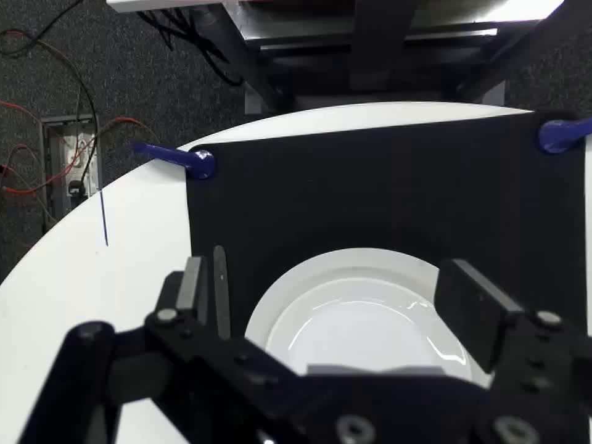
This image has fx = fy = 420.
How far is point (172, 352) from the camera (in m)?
0.102
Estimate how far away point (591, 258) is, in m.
0.375
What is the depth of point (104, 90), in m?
1.293
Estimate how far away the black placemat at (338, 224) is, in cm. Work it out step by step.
True size ≈ 36.9 cm
Opposite edges: (190, 227), (584, 221)
Size in pixels = √((584 − 190)² + (227 − 221)²) = 394 px
Distance from the camera = focal length × true size / size in pixels = 420 × 36.9 / 394 = 39.3 cm
